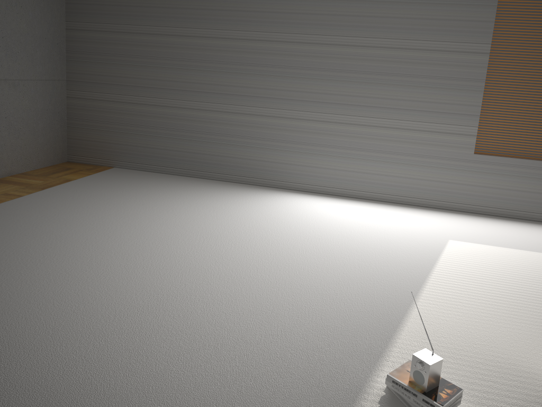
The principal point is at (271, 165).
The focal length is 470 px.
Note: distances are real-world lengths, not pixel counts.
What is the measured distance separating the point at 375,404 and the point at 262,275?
1.34 m

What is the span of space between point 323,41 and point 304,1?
0.48 m

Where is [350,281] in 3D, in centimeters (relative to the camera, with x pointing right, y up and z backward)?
(55, -80, -323)

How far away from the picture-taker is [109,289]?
2877 millimetres

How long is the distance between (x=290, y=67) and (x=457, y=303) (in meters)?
3.29

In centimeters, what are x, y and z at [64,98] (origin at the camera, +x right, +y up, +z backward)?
(-271, 89, -616)

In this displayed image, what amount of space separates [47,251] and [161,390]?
1795 millimetres

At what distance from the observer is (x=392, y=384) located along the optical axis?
6.76 ft

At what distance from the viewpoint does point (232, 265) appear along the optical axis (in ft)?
11.0

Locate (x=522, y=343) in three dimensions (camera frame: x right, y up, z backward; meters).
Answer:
(1.40, -0.98, -2.60)

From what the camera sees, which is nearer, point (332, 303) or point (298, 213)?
point (332, 303)

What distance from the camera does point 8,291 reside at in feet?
9.06

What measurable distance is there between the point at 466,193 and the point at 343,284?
2681mm

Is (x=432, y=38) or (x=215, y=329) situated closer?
(x=215, y=329)

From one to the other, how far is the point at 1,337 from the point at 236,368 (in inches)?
46.3

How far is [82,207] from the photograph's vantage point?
14.5 ft

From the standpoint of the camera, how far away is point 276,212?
471 cm

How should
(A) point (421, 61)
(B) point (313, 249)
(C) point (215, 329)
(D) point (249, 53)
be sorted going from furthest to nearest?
1. (D) point (249, 53)
2. (A) point (421, 61)
3. (B) point (313, 249)
4. (C) point (215, 329)

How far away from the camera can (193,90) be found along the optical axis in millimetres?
5754

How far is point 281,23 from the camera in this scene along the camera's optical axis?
5361 mm

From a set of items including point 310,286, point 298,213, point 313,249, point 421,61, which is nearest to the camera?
point 310,286

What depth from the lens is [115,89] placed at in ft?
19.7

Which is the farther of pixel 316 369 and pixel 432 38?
pixel 432 38
